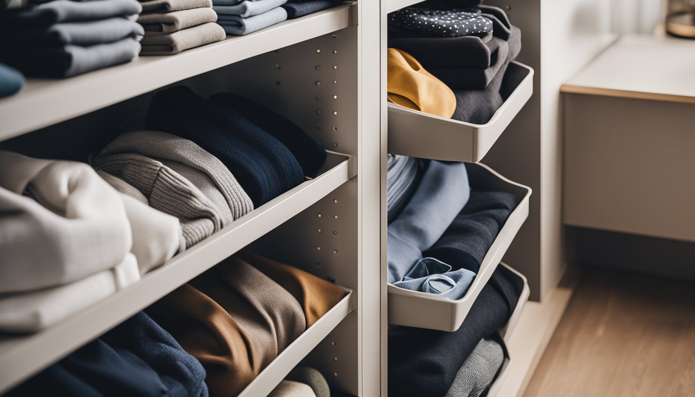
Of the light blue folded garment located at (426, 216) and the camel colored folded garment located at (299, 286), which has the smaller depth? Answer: The camel colored folded garment, it seems.
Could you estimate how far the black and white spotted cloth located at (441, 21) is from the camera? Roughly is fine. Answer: Maybe 235 cm.
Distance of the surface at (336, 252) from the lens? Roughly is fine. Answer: It's 211 cm away.
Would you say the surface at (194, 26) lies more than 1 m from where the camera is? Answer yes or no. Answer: yes
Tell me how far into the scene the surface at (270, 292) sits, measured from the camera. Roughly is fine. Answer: About 199 cm from the camera.
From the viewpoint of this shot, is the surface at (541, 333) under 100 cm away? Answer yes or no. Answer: no
